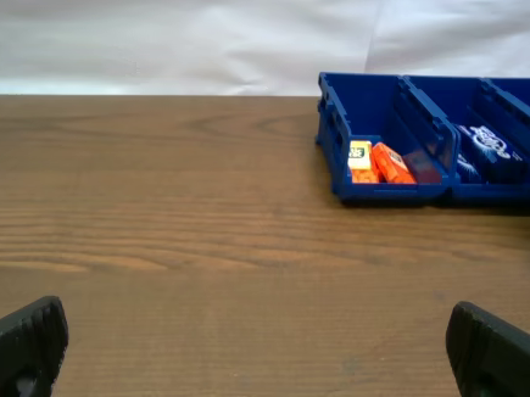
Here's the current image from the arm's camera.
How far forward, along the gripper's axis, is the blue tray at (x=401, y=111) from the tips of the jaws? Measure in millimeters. 372
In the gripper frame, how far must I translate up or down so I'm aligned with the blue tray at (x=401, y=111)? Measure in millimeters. down: 57
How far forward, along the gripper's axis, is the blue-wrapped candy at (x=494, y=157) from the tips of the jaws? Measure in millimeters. 296
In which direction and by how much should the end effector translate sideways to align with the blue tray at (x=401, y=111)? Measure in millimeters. right: 149
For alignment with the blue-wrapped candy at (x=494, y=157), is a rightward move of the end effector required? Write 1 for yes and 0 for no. 1
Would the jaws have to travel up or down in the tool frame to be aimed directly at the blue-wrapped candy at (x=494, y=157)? down
